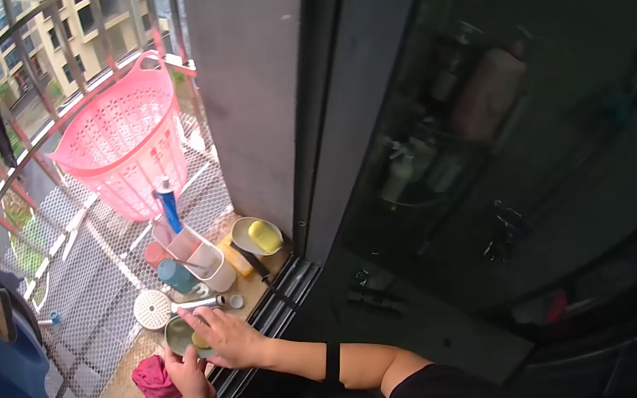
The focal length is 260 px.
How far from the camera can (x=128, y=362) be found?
1.356ft

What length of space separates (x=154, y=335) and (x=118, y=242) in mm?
293

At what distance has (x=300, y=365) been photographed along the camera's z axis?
0.349 meters

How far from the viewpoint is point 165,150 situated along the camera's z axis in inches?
20.85

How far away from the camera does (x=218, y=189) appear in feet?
2.374

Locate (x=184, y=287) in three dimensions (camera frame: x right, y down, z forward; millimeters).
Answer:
(-318, 211, 541)

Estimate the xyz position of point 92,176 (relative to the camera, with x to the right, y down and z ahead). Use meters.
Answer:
(-0.494, -0.049, 0.414)

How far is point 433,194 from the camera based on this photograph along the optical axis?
0.806 m

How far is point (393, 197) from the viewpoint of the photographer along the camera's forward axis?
770 millimetres

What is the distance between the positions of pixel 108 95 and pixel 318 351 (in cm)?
84.6

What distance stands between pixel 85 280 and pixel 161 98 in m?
0.581

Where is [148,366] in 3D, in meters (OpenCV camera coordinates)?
(-0.382, 0.380, 0.408)

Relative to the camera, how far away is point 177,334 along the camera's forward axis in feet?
1.214

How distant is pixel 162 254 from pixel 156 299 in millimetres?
115

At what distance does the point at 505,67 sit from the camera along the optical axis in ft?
1.365

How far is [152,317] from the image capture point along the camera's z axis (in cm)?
47.2

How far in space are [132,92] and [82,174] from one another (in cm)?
31.8
